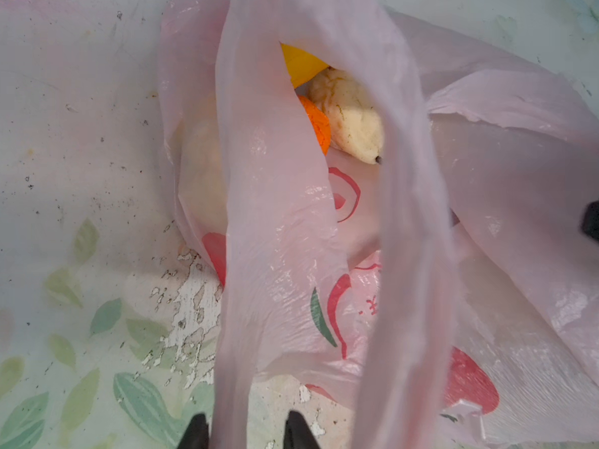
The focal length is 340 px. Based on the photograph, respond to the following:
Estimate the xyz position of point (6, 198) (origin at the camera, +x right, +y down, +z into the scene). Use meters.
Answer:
(-0.213, -0.018, 0.217)

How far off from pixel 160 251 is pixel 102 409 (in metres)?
0.11

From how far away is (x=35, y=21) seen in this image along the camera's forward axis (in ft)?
0.86

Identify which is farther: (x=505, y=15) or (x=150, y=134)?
(x=505, y=15)

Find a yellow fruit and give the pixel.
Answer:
[301,62]

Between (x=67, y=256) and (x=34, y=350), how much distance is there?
6.2cm

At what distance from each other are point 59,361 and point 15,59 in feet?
0.75

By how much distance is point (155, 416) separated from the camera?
217mm

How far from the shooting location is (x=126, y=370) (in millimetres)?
217

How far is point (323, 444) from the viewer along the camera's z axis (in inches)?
9.96

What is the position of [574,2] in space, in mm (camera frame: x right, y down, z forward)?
(396, -305, 585)

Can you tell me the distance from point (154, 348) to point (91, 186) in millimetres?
125

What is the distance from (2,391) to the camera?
0.613 feet

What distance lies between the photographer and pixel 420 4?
45.6 cm

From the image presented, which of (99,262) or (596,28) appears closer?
(99,262)

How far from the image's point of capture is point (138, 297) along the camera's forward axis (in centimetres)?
23.3

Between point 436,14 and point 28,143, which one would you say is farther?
point 436,14

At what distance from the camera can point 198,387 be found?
23.2 cm
